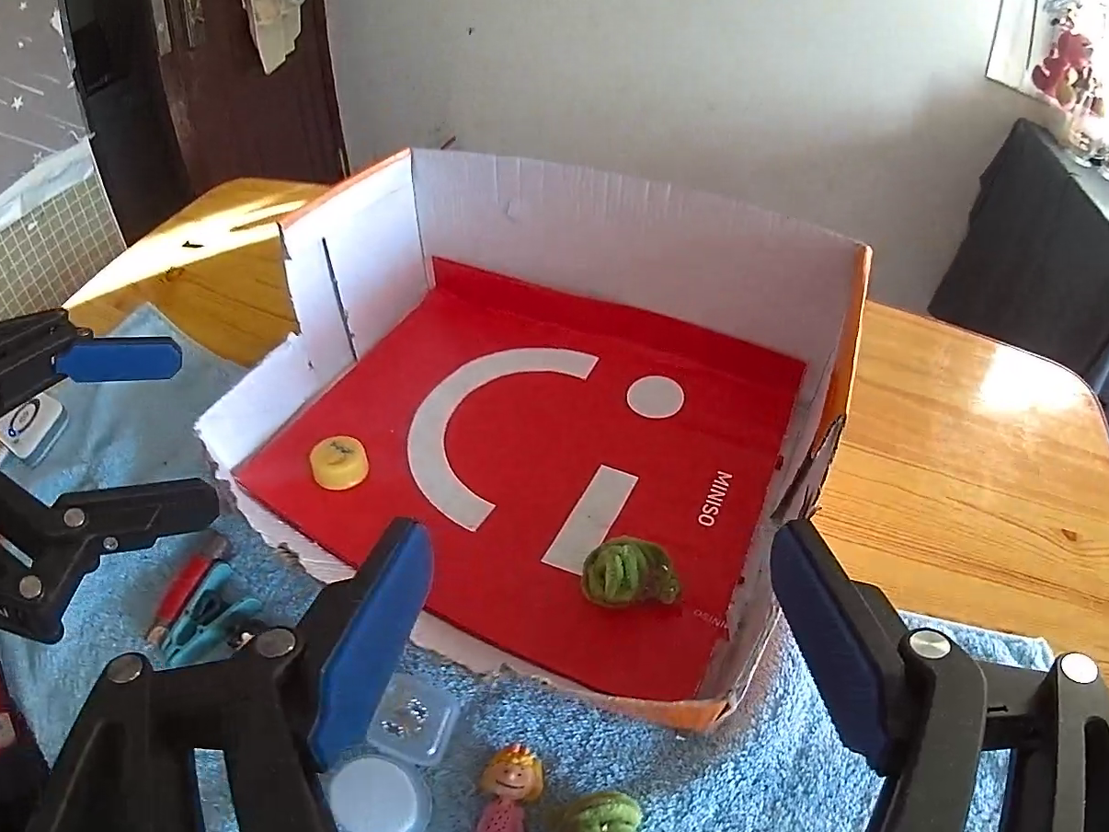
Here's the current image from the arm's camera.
Which side of the green yarn ball, left or right in the camera view, faces away from the yellow cap at pixel x=340, y=462? Answer: Right.
Dragging both straight at the camera, does the yellow cap at pixel x=340, y=462 reach it before the girl figurine? Answer: No.
If the camera image were flipped horizontally, on which side of the yellow cap at pixel x=340, y=462 would the green yarn ball appear, left or right? Answer: Left.
